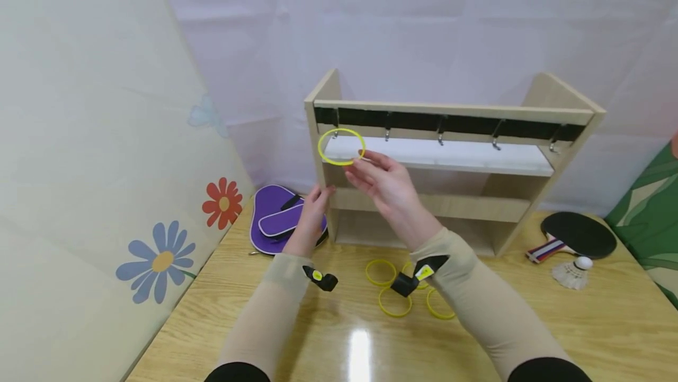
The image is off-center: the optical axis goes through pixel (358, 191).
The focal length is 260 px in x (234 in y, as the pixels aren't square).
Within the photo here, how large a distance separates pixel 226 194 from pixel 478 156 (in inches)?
23.64

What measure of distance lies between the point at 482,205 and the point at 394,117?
0.271 m

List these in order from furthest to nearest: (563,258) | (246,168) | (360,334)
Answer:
1. (246,168)
2. (563,258)
3. (360,334)

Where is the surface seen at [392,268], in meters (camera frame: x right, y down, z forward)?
(0.078, 0.194, 0.588)

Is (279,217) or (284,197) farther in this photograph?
(284,197)

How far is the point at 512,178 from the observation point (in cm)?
65.0

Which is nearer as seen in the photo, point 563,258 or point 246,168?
point 563,258

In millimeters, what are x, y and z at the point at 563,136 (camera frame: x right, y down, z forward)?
(299, -89, 377)

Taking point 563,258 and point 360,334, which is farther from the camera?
point 563,258

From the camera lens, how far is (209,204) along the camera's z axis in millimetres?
613

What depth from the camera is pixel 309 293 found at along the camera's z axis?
538 millimetres

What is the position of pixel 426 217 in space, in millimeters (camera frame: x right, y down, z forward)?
(91, 38, 347)

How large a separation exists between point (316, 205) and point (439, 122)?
27.1 cm

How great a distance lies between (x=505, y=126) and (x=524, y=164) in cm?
10.2

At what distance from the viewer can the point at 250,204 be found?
75.3cm

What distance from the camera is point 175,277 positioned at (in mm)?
523

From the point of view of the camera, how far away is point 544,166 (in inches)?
16.63

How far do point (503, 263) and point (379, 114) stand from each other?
0.485 m

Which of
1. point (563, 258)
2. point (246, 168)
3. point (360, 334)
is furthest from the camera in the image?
point (246, 168)

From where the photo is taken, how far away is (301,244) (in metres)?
0.459

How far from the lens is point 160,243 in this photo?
1.588 feet

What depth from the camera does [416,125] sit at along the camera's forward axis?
1.278 feet

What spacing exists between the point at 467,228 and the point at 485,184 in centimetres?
13.9
